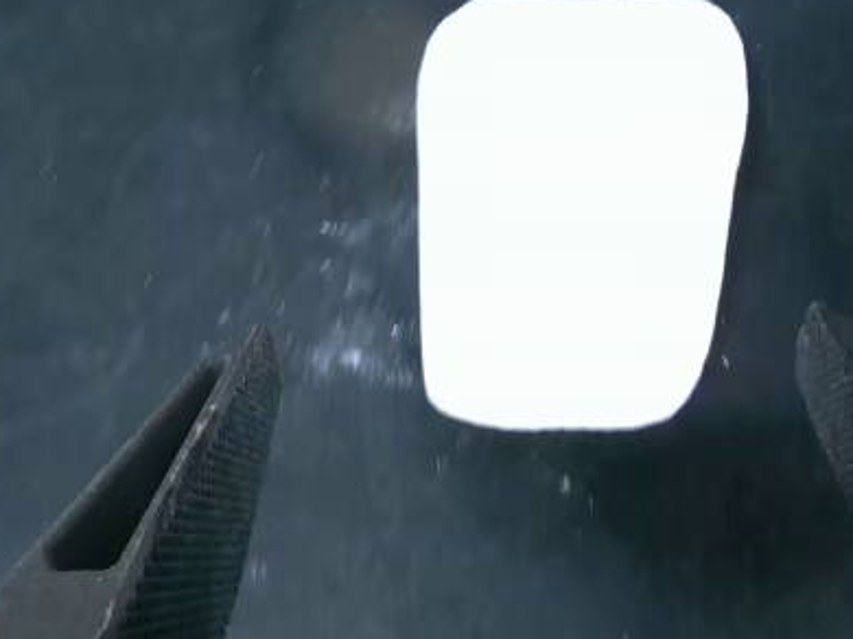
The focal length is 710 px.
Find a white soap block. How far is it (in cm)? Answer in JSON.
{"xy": [578, 86], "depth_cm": 12.2}
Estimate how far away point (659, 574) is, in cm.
19.5
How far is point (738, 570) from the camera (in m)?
0.194
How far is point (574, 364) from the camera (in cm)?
14.1
